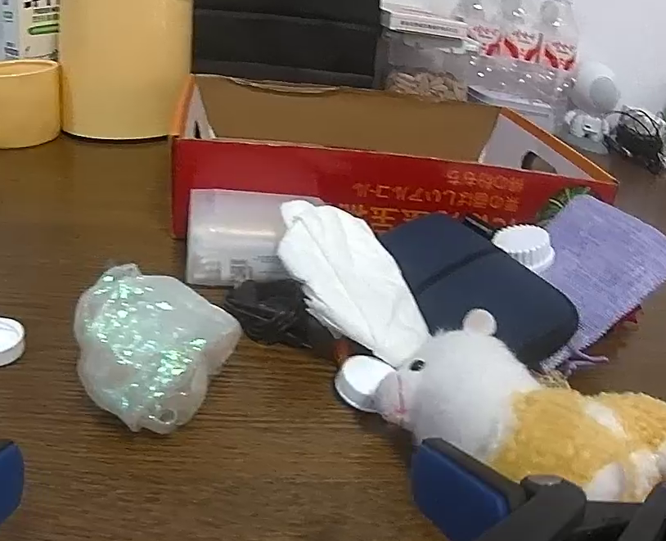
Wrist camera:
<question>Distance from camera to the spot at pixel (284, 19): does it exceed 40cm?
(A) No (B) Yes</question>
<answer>B</answer>
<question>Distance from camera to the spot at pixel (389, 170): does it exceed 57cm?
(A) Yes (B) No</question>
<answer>B</answer>
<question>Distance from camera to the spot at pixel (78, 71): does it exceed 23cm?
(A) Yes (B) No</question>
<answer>A</answer>
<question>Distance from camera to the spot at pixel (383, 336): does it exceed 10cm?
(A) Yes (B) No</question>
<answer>A</answer>
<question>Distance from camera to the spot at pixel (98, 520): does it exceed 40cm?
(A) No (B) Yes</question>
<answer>A</answer>
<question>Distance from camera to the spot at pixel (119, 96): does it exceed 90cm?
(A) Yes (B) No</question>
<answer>B</answer>
